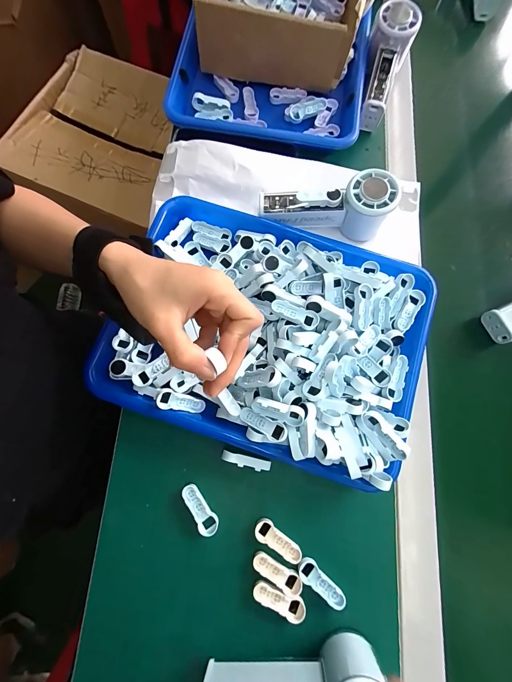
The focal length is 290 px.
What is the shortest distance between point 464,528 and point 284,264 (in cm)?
79.9

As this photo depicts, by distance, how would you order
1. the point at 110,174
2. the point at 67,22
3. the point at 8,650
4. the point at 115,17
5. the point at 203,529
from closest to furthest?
1. the point at 203,529
2. the point at 110,174
3. the point at 8,650
4. the point at 67,22
5. the point at 115,17

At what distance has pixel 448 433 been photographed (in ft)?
2.481

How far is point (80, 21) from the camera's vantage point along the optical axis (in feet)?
3.380

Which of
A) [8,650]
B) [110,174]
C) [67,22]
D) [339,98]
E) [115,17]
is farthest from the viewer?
[115,17]

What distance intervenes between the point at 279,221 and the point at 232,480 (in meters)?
0.297

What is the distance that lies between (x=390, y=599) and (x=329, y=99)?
0.575 metres

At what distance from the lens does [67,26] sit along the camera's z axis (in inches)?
40.21

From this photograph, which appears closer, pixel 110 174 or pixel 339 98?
pixel 339 98

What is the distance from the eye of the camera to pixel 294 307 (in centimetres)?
29.5

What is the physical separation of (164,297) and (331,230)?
0.260 meters

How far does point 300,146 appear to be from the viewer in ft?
1.205

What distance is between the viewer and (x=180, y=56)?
1.221ft

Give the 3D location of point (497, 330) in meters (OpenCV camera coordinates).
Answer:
(0.280, -0.012, 0.331)

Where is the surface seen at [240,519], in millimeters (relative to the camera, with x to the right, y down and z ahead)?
(-15, 179, 287)

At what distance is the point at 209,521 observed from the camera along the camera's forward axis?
0.286m

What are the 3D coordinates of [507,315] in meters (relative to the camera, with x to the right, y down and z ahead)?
(0.278, -0.028, 0.316)

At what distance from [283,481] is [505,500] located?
2.273 ft

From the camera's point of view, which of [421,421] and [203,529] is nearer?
[203,529]

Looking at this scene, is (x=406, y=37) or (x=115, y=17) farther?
(x=115, y=17)

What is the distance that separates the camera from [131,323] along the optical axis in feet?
0.864

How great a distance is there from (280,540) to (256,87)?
22.18 inches

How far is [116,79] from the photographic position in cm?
67.5
